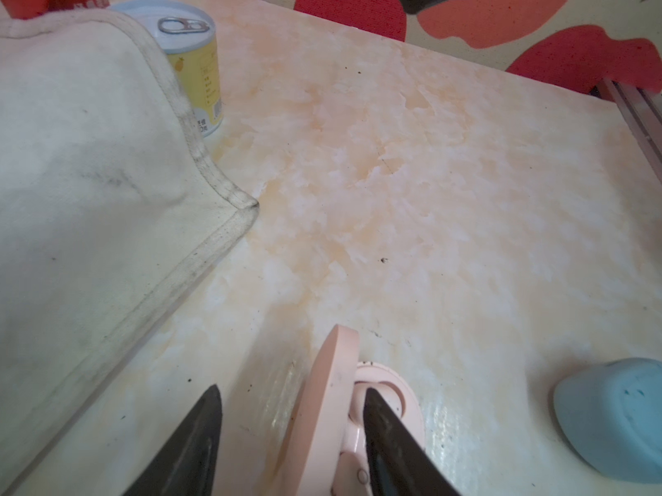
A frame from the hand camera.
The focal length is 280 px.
Prompt: Fingertips to the pink charging case seen at [329, 412]: how far?
Response: ~1.8 cm.

